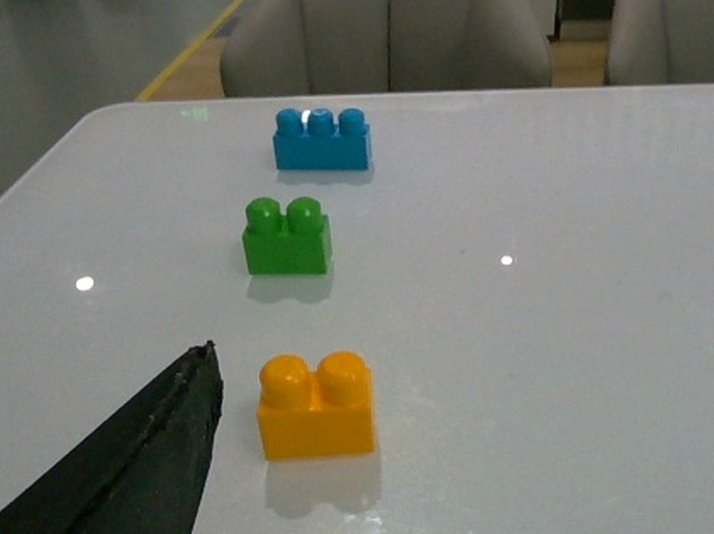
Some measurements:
The distance from the camera to the yellow block comes out to fifteen inches.
